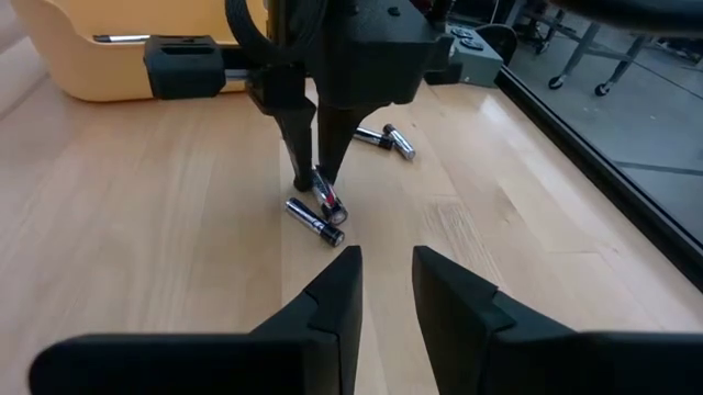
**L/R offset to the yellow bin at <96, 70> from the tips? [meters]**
0.197 meters left

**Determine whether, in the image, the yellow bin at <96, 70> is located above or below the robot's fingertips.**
above

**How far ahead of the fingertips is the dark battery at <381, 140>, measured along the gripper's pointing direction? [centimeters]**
roughly 21.5 centimeters

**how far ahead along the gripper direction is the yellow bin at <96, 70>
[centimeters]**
roughly 17.7 centimeters

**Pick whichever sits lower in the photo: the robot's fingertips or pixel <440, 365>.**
pixel <440, 365>

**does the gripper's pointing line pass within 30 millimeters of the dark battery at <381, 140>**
yes

